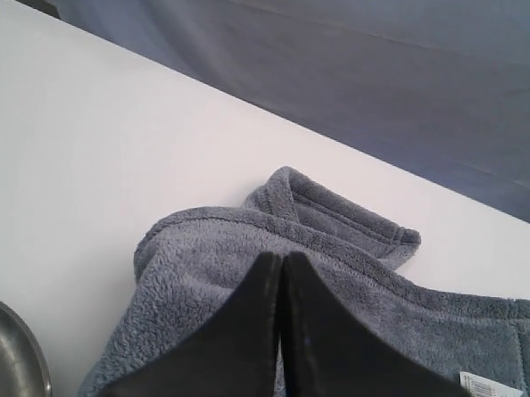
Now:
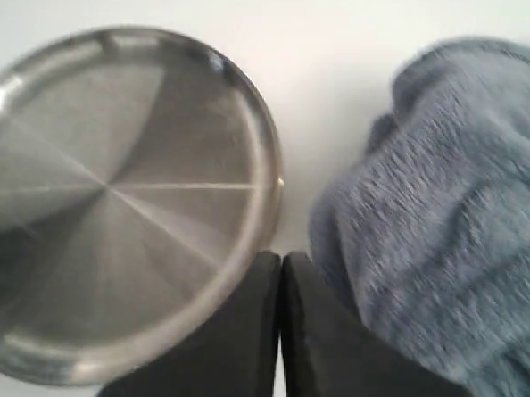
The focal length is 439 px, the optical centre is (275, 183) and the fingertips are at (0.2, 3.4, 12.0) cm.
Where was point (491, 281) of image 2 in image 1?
out of view
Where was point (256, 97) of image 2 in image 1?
[11, 316]
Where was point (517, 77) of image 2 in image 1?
[212, 236]
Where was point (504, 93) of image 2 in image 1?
[200, 254]
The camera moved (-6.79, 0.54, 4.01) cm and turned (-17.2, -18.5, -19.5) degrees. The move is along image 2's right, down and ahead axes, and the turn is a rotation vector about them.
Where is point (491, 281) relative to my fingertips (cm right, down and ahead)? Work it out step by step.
Match in image 1: out of view, so can't triangulate
Estimated depth ≈ 17.1 cm
Right of the camera = (x - centre x) * depth / focal length = (491 - 275) * 17.1 / 439 = 8.4 cm
Down from the camera = (y - centre y) * depth / focal length = (281 - 183) * 17.1 / 439 = 3.8 cm
Offset = (right, down, depth) - fingertips = (8.4, 3.8, 17.1) - (0.2, 3.4, 12.0) = (8.2, 0.4, 5.1) cm
Would the fingertips close on that exact spot? no
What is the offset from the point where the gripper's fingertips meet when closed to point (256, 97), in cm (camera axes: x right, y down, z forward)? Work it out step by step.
Match in image 1: (11, 316)
Lens distortion: small
Corrected for the turn = (11, 316) rotated by (17.2, 18.5, 19.5) degrees = (175, 114)
Parallax in x = 175 - 256 = -81 px
Pixels from centre = 175 - 275 = -100 px
Depth = (focal length * move right - pixels from centre * move ahead) / parallax = (439 * (-6.79) - (-100) * 4.01) / (-81) = (-2980.81 - (-401)) / (-81) = -2579.81 / (-81) = 31.8 cm
Right of the camera = (x - centre x) * depth / focal length = (256 - 275) * 31.8 / 439 = -1.4 cm
Down from the camera = (y - centre y) * depth / focal length = (97 - 183) * 31.8 / 439 = -6.2 cm
Offset = (right, down, depth) - fingertips = (-1.4, -6.2, 31.8) - (0.2, 3.4, 12.0) = (-1.6, -9.6, 19.8) cm
Would the fingertips close on that exact spot? no
